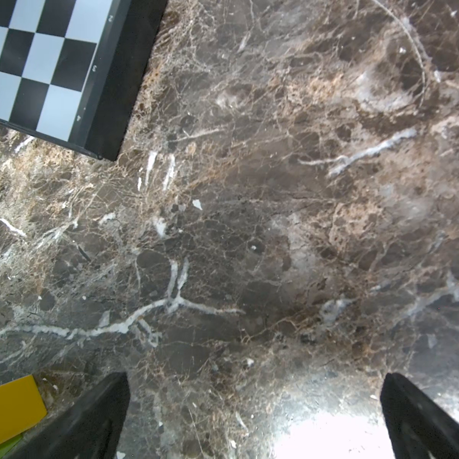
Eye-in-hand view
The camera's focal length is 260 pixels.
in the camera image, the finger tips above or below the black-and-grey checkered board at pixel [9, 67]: below
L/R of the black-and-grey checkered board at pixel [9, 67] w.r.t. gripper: left
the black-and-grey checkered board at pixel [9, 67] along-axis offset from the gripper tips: 16.3 centimetres
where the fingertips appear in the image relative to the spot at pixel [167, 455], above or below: above
